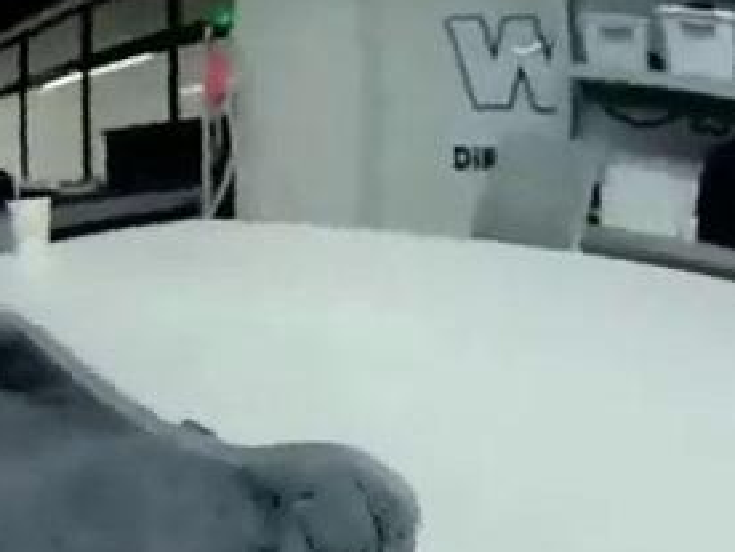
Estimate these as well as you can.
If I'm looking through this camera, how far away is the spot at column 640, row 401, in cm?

approx. 30 cm

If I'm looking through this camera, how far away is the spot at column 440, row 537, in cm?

approx. 18 cm

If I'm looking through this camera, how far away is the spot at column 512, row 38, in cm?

approx. 241 cm

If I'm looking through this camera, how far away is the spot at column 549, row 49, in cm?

approx. 235 cm

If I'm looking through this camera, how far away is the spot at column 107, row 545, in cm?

approx. 12 cm

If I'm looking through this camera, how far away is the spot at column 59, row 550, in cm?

approx. 12 cm

